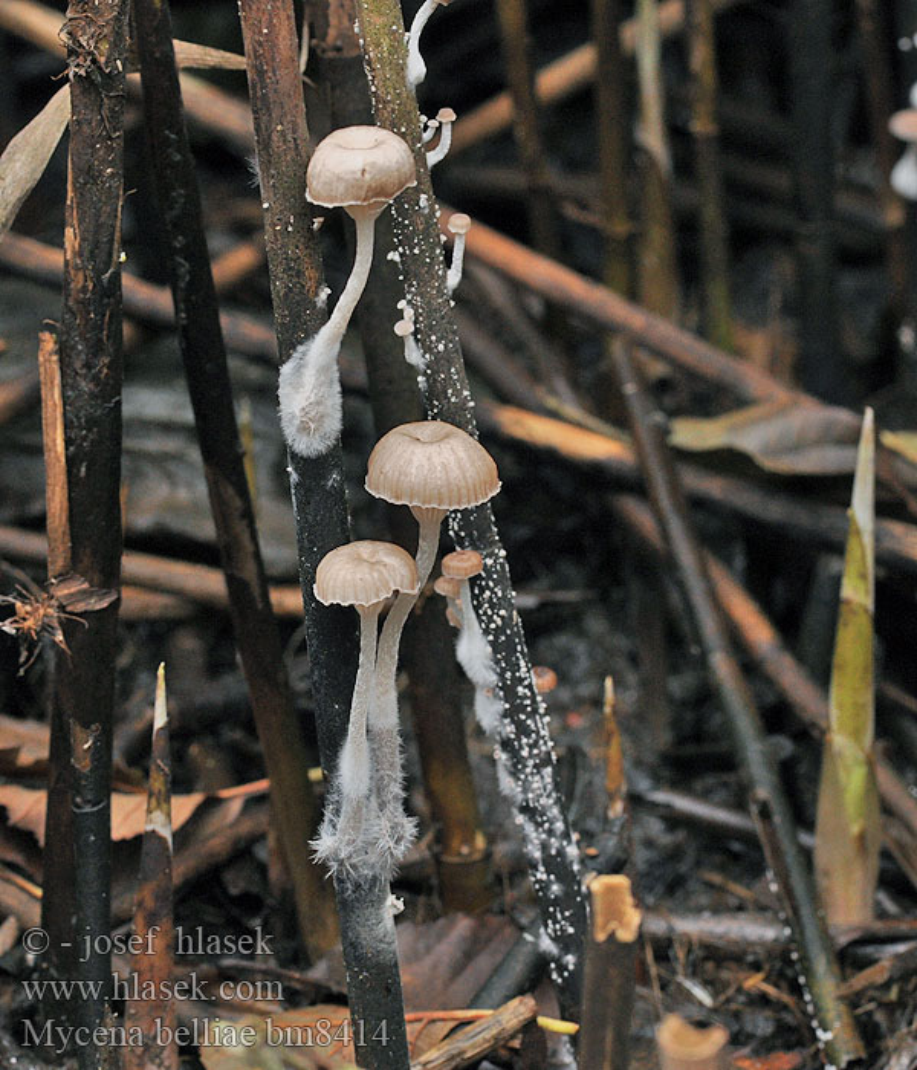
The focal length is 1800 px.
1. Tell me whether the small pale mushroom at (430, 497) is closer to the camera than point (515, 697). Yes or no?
yes
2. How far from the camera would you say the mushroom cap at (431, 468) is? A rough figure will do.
roughly 18 cm
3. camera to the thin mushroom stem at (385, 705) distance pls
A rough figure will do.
roughly 19 cm
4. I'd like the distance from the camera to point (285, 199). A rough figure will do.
roughly 19 cm
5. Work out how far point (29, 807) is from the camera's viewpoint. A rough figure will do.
roughly 25 cm
